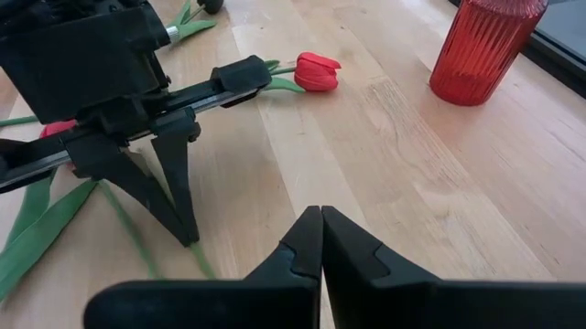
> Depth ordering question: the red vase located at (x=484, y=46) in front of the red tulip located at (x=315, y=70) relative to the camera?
yes
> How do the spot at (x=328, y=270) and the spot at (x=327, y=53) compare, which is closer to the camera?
spot at (x=328, y=270)
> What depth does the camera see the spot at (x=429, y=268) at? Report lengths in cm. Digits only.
18.9
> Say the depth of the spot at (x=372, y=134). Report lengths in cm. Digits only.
26.1
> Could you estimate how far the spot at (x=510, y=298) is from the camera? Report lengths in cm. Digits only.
3.5
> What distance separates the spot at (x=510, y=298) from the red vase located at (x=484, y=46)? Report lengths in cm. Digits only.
26.0
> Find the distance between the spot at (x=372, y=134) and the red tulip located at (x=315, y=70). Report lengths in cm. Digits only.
8.3
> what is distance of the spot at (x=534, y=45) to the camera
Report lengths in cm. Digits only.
31.7
